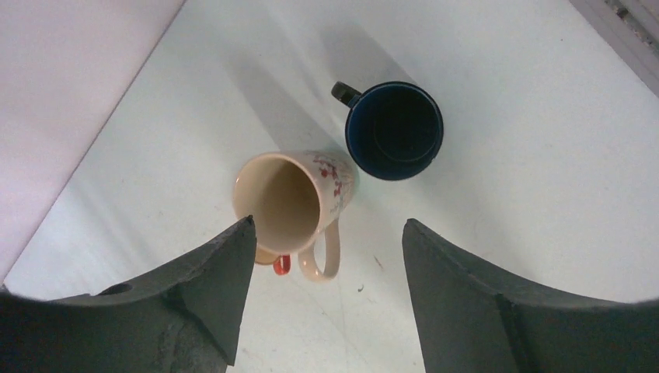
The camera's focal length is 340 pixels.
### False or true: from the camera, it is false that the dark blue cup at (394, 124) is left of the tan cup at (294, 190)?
True.

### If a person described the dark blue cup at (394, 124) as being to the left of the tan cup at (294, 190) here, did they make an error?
Yes.

